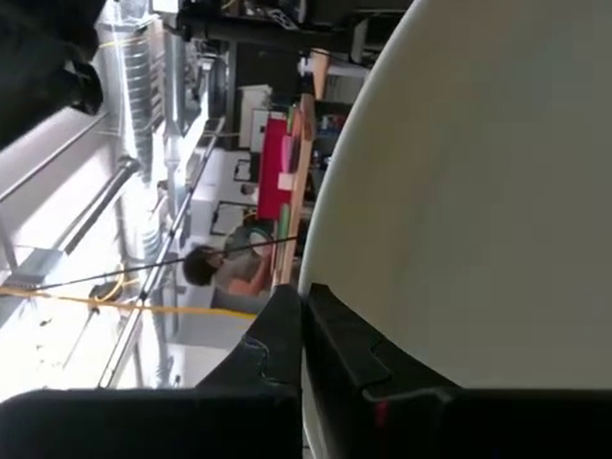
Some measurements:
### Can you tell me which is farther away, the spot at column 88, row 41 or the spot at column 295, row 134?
the spot at column 295, row 134

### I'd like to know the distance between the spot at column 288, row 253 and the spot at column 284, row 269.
0.11 metres

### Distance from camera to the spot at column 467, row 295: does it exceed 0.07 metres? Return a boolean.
true

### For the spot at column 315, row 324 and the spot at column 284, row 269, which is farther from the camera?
the spot at column 284, row 269

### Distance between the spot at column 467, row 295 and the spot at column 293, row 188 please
2.10 metres

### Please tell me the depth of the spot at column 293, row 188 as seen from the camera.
2.22 metres

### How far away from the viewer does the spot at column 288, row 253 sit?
2.49 metres

